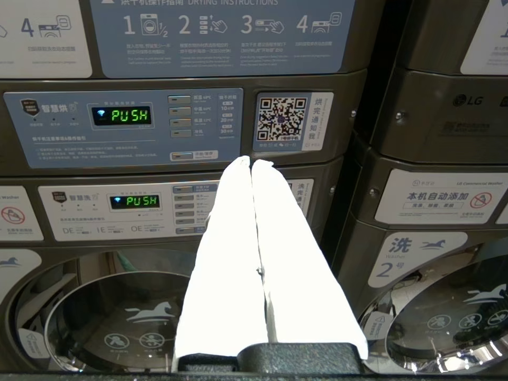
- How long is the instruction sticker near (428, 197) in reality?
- 192 mm
